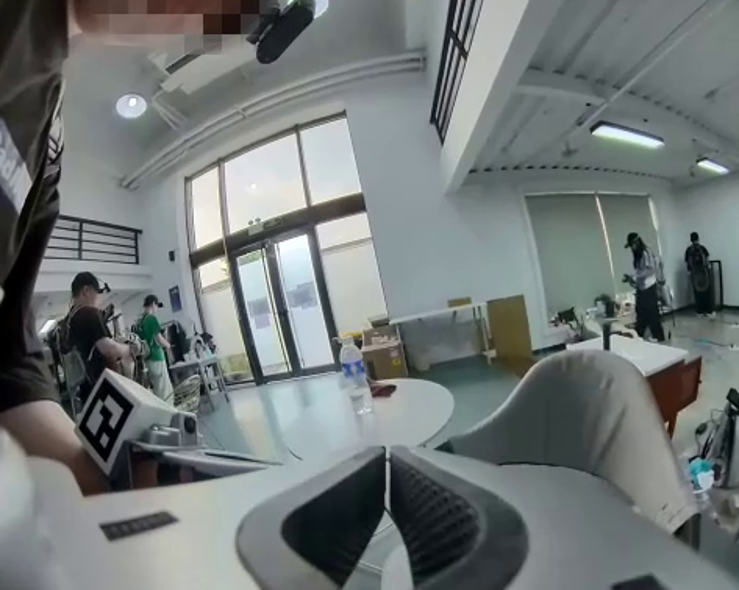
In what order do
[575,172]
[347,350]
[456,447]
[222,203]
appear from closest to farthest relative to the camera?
[456,447]
[347,350]
[575,172]
[222,203]

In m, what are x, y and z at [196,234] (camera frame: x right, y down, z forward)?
(-3.527, -1.311, 4.273)

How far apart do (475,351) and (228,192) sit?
523.3 cm

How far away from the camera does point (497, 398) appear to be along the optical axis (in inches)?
69.06

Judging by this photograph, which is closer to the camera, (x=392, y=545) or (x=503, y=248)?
(x=392, y=545)

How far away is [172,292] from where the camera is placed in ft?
12.623

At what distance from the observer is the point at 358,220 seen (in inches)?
151.07

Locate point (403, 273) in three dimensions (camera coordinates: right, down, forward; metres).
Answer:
(0.497, -0.312, 3.411)

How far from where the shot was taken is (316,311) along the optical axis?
3.871 meters

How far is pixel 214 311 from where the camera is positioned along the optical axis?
13.472ft

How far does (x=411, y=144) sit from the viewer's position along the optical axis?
346.8 cm

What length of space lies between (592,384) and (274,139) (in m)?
5.470

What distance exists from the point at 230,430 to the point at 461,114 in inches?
164.64

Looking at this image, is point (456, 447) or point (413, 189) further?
point (413, 189)

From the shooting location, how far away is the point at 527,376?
1.525ft

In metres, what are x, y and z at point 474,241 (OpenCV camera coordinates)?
(1.540, -0.833, 3.319)

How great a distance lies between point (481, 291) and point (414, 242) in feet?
4.013

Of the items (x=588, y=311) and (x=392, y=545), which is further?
(x=588, y=311)

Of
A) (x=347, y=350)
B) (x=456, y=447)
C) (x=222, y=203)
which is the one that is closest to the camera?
(x=456, y=447)

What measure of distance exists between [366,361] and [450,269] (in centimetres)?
181.1

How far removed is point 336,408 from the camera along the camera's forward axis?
0.691 m

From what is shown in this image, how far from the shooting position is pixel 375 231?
11.450 ft

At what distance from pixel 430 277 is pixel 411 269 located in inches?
11.62
